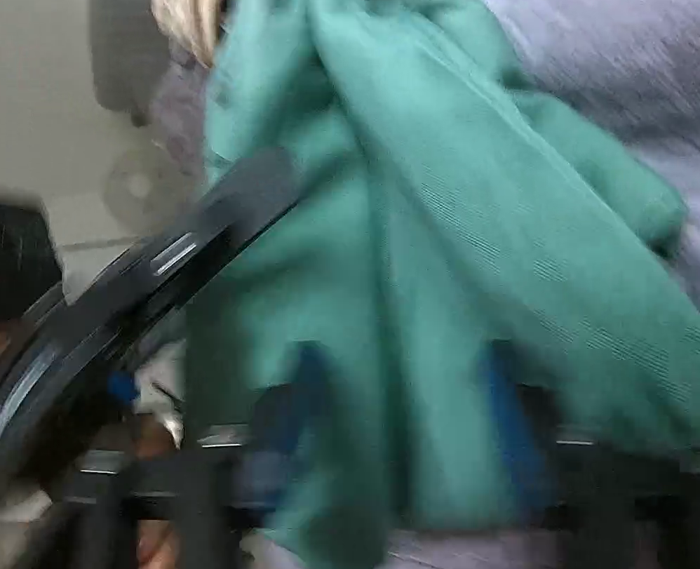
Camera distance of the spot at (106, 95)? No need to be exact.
I'd say 63 in.

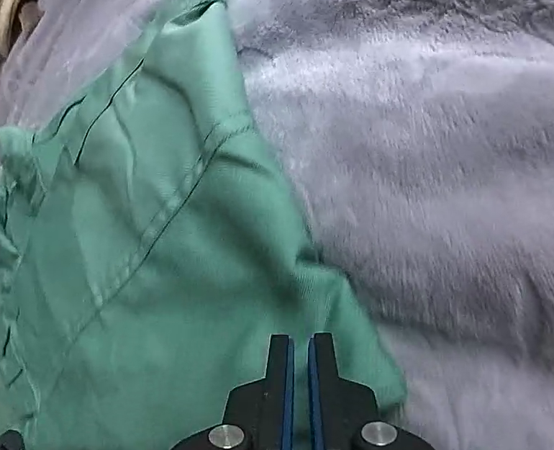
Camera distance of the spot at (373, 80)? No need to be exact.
I'd say 5 in.

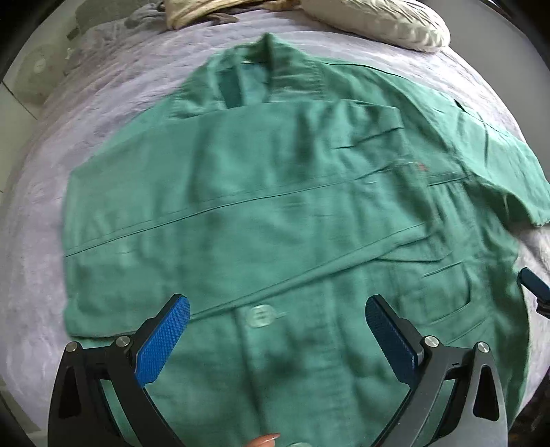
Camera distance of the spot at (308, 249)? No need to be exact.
I'd say 6 in.

